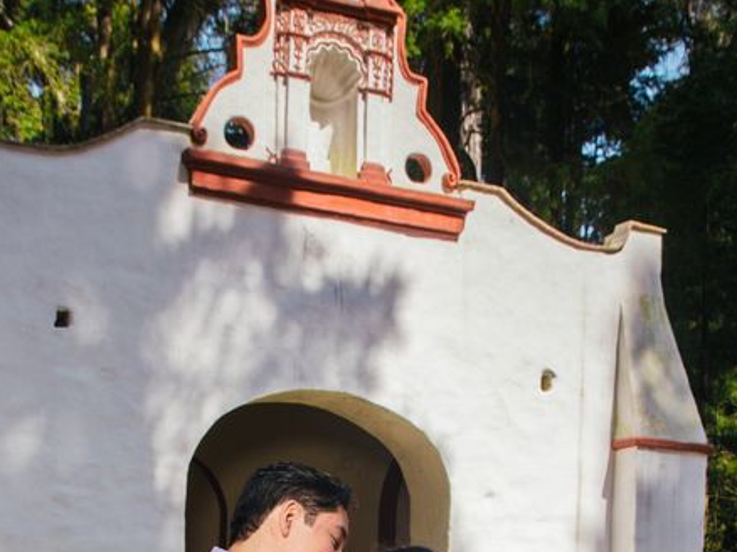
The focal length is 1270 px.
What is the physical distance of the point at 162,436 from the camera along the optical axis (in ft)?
25.8

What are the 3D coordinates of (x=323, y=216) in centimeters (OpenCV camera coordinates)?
(-30, -40, 855)

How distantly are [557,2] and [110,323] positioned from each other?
26.4ft

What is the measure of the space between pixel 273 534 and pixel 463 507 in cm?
621

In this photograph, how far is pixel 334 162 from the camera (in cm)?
899

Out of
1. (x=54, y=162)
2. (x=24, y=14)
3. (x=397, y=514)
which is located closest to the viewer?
(x=54, y=162)

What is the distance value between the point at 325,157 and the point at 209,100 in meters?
1.10

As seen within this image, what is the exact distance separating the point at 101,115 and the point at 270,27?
6.85 meters

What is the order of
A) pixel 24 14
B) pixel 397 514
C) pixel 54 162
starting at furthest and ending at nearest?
pixel 24 14 > pixel 397 514 > pixel 54 162

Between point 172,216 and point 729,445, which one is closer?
point 172,216

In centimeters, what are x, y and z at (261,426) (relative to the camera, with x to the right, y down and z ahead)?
(-95, 133, 1120)

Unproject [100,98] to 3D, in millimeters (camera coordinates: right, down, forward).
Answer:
(-3180, -2103, 14976)

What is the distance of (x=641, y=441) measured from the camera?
9218mm

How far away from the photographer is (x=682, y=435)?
31.0 feet

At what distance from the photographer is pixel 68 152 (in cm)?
781

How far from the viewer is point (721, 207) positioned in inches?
682

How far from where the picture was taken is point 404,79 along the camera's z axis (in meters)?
9.02

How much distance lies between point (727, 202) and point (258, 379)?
10.4 meters

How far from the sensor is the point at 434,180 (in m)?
8.95

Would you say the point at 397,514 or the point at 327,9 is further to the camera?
the point at 397,514

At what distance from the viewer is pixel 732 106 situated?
53.2 ft

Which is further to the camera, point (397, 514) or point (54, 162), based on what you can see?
point (397, 514)

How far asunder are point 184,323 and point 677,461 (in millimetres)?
3843
